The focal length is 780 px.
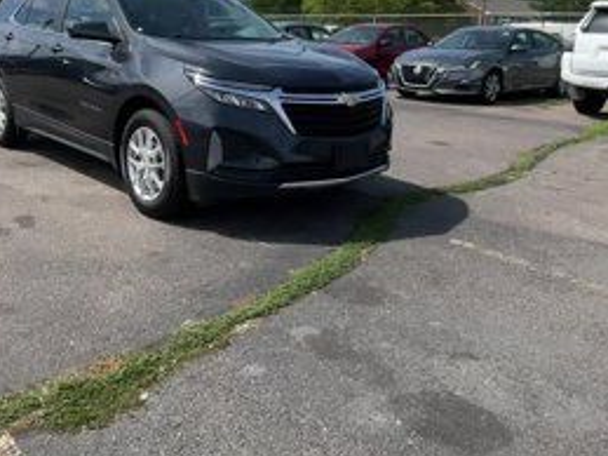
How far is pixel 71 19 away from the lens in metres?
6.18

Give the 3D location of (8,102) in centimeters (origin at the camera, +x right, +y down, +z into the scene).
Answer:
(-287, -122, 724)

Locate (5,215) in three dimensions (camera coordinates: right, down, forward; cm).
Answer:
(-206, -9, 524)

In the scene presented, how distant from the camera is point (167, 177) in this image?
5.06 meters

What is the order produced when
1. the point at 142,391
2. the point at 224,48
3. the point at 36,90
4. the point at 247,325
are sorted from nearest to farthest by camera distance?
the point at 142,391 → the point at 247,325 → the point at 224,48 → the point at 36,90

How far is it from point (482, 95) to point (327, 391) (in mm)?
11821

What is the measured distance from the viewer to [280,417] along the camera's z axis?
9.77 ft

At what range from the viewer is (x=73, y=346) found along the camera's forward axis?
11.2 ft

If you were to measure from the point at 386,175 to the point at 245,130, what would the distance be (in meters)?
2.57

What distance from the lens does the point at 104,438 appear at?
9.04 ft

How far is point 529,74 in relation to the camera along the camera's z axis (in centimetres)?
1520

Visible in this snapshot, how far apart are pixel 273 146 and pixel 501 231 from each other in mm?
1723

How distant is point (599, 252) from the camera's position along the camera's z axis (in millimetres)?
5190

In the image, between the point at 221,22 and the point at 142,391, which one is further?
the point at 221,22

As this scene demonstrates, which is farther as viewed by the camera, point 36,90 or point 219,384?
point 36,90

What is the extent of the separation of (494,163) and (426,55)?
698 cm

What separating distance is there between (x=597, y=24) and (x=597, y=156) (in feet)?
12.5

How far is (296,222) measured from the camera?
542 centimetres

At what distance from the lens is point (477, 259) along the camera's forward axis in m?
4.89

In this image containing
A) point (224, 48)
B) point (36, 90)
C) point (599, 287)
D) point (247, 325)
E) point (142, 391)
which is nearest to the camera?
point (142, 391)

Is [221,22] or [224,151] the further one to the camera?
[221,22]

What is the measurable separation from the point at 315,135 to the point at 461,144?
14.8 ft

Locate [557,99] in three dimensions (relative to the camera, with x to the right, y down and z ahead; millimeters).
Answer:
(4948, -2593, 15890)
